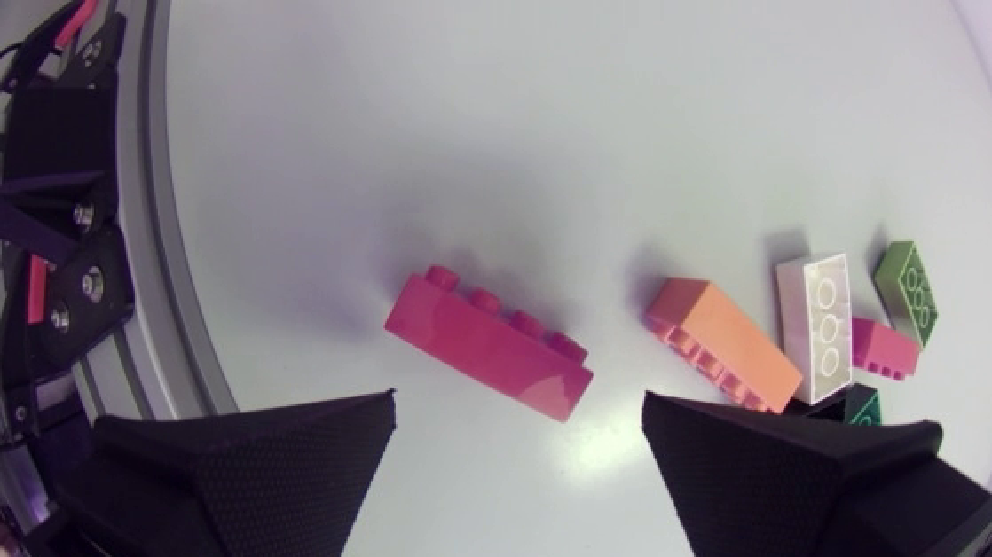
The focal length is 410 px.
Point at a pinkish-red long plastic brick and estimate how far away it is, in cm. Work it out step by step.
Position in the image: (494, 346)
Edges: (401, 290), (582, 392)
Size in pixels = sqrt((582 - 401)^2 + (392 - 290)^2) = 208 px
Real size: about 6.2 cm
Depth = focal length * real size / size in pixels = 410 * 6.2 / 208 = 12.2 cm
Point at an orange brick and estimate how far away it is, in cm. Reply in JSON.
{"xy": [700, 321], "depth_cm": 12.3}
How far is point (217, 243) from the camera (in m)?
0.133
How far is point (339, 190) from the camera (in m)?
0.138
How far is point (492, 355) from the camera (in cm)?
11.7
